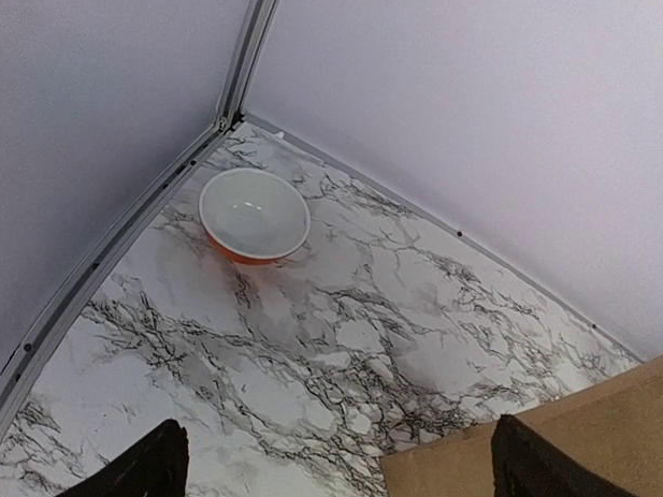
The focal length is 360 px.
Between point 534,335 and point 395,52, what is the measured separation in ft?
1.579

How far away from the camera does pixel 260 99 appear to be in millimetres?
540

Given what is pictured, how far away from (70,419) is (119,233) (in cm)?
23.2

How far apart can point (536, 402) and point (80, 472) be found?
0.560m

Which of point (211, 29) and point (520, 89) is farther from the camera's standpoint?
point (520, 89)

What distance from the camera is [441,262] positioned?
1.701 ft

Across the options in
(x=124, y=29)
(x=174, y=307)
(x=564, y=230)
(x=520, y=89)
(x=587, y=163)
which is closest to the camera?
(x=124, y=29)

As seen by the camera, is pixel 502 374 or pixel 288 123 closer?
pixel 502 374

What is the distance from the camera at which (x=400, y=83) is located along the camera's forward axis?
0.462 metres

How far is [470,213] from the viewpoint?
0.576m

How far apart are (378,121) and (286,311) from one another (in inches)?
12.34

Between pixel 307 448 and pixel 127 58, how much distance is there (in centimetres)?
39.1

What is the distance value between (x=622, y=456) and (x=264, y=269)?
0.360 meters

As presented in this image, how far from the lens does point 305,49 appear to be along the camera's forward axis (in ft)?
1.520

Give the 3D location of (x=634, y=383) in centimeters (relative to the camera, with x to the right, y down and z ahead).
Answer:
(15.0, 6.7, 12.8)

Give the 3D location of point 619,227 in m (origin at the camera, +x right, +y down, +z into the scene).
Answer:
(0.490, -0.039, 0.484)

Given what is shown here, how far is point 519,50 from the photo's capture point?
0.375 m

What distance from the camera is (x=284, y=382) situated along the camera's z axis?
1.087 ft

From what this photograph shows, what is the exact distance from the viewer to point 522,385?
44.8 centimetres

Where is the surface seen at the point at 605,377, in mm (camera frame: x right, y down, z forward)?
(543, 254, 546)

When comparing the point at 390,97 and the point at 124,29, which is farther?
the point at 390,97

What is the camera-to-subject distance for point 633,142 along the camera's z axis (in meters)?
0.386

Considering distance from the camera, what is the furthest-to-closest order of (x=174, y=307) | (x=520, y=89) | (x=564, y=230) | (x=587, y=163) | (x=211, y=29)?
(x=564, y=230) > (x=587, y=163) > (x=520, y=89) > (x=211, y=29) > (x=174, y=307)
